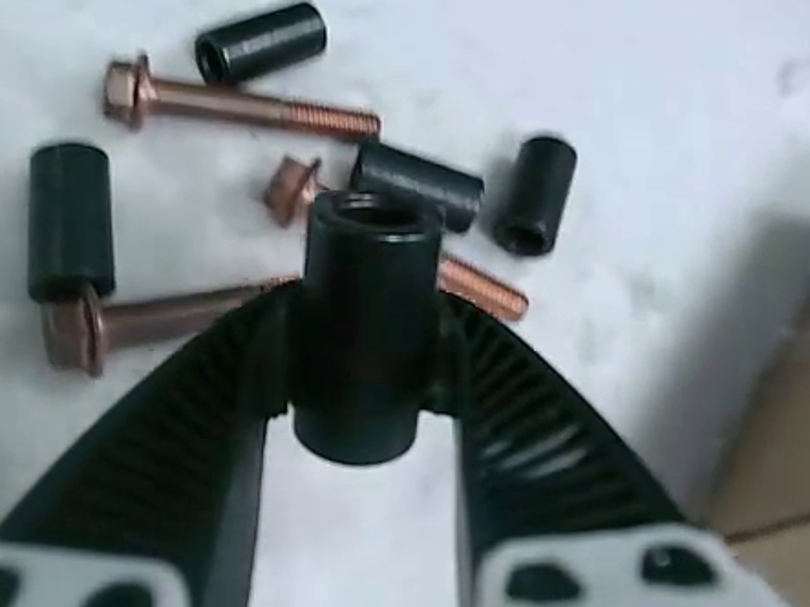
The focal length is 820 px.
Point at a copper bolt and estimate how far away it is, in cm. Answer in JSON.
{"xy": [85, 328], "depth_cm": 16.8}
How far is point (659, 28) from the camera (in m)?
0.299
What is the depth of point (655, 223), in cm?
25.0
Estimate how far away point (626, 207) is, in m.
0.250
